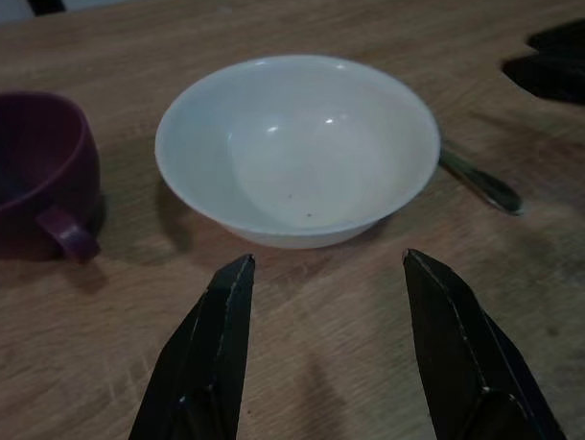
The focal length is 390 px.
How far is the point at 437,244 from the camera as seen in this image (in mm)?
224

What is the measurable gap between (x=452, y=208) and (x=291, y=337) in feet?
0.42

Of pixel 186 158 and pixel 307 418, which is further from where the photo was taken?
pixel 186 158

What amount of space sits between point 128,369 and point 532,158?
11.17 inches

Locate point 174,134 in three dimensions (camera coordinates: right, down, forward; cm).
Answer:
(-7.0, -5.1, 23.0)

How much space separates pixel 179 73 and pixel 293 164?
17.0 cm

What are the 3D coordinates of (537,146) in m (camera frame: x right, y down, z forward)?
(0.177, -0.053, 0.276)

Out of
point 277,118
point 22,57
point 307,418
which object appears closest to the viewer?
point 307,418

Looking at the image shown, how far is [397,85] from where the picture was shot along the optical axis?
24.7 centimetres

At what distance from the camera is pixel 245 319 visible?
8.9cm

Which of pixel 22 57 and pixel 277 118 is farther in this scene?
pixel 22 57

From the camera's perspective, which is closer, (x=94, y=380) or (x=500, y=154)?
(x=94, y=380)

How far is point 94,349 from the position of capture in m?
0.19

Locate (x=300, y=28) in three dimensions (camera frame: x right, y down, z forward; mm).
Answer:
(8, -202, 407)

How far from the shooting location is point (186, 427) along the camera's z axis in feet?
0.20

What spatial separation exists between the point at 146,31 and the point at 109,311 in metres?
0.33

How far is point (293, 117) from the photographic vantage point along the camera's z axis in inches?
11.08

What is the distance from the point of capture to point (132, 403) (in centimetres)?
17.4

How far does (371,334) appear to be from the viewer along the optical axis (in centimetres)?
19.1

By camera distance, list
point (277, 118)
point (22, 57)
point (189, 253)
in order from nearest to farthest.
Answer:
point (189, 253)
point (277, 118)
point (22, 57)

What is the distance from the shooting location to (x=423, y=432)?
16.2 centimetres

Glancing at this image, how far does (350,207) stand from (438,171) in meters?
0.07
